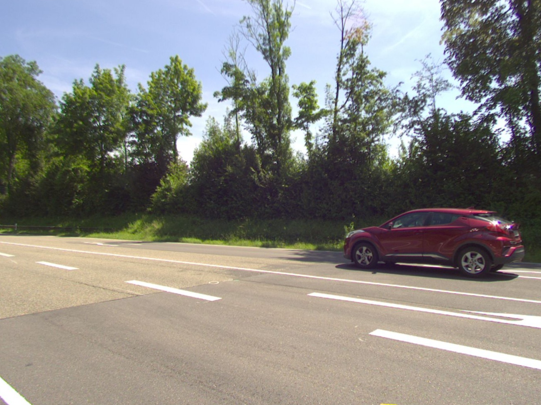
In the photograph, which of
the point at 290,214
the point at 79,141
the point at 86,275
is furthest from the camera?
the point at 79,141

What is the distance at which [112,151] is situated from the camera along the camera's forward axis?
41053 mm

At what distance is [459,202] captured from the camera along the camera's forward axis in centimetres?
1848

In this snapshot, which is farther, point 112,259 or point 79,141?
point 79,141

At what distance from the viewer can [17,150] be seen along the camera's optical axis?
171ft

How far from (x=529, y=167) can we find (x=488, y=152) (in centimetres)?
170

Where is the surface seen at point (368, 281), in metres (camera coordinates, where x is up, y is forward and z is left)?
(-1.63, 8.76, -2.08)

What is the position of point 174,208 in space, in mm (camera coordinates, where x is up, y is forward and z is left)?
(-464, 32492, 7541)

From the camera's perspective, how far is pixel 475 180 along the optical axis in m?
18.4

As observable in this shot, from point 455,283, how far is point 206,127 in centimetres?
2590

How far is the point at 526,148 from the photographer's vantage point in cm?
1846

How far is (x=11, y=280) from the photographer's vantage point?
9.61m

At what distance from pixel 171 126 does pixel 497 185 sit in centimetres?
2680

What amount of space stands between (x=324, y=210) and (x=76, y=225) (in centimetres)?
2445

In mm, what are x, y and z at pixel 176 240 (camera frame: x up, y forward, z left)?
(-2222, 24487, 5565)

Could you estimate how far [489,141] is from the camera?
1929 cm

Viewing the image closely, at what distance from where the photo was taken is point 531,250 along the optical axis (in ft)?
27.1

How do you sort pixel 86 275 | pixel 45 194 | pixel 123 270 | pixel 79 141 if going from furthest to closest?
pixel 45 194 > pixel 79 141 > pixel 123 270 > pixel 86 275

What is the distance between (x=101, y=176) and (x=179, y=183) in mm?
10326

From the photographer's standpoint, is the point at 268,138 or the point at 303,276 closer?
the point at 303,276

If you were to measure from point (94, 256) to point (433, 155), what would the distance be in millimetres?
15264

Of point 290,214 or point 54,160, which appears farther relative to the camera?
point 54,160

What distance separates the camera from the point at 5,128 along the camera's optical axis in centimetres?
4932
